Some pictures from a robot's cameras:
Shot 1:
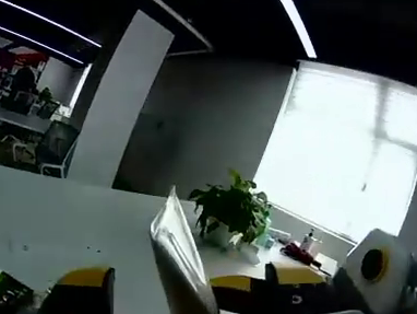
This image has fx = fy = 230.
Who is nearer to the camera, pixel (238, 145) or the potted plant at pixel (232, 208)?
the potted plant at pixel (232, 208)
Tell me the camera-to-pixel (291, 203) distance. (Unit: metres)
2.42 metres
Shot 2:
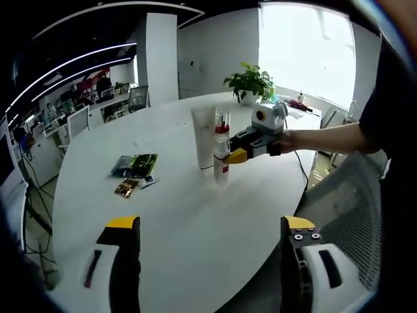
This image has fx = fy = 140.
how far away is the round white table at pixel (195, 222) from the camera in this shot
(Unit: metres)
0.26 metres
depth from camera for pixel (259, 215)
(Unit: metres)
0.27 metres
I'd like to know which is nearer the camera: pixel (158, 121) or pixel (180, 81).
pixel (158, 121)
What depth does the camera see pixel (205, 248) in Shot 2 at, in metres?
0.21 metres
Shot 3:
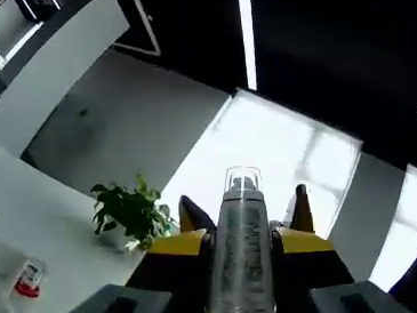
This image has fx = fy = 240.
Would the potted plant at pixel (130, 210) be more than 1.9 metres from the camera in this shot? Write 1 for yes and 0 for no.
0
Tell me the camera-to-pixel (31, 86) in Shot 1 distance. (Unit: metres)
2.99 metres
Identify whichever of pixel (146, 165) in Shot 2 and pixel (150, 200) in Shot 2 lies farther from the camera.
pixel (146, 165) in Shot 2
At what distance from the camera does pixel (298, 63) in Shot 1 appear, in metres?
2.70 metres
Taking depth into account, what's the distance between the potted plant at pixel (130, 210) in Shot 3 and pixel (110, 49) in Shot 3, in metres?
3.83 metres
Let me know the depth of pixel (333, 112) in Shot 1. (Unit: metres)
2.34 metres
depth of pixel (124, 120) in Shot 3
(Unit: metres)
3.09 metres
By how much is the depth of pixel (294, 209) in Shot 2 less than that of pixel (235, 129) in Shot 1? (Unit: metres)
2.70 metres
